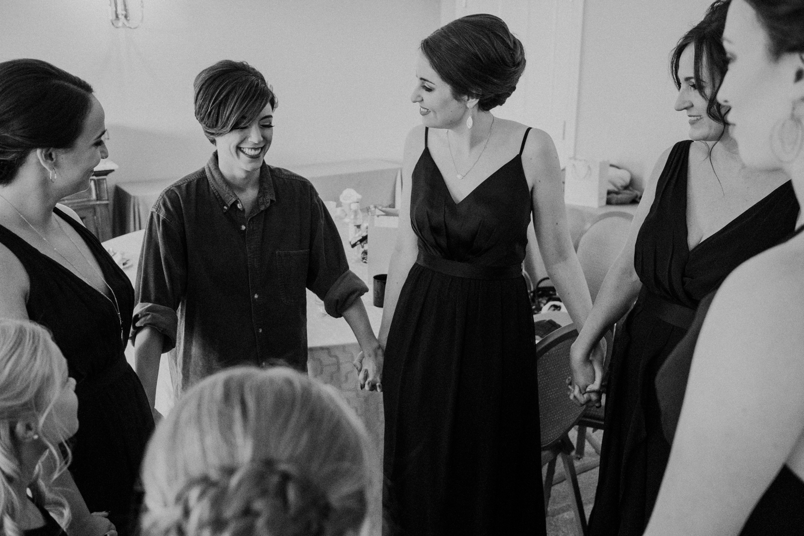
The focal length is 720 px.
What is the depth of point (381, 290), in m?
2.600
